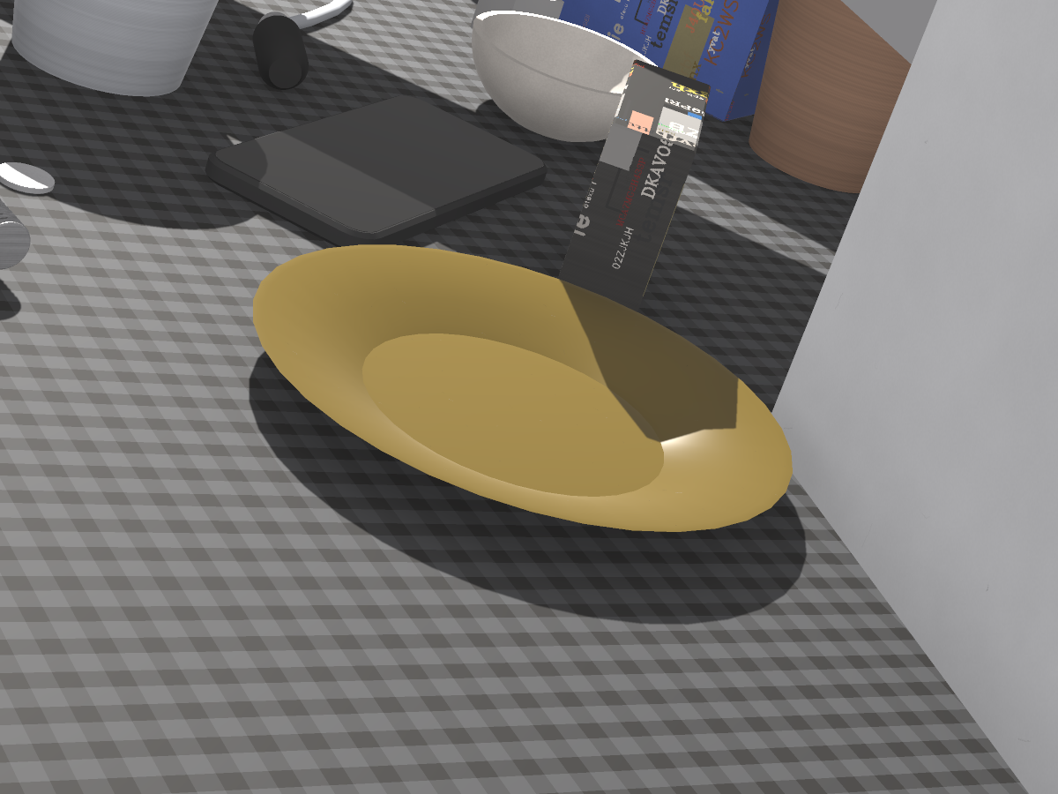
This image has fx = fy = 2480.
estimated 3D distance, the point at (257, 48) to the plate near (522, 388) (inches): 10
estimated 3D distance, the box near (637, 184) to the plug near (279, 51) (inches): 8
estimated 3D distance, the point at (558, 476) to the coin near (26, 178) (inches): 8
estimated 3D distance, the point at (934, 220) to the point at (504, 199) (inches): 9
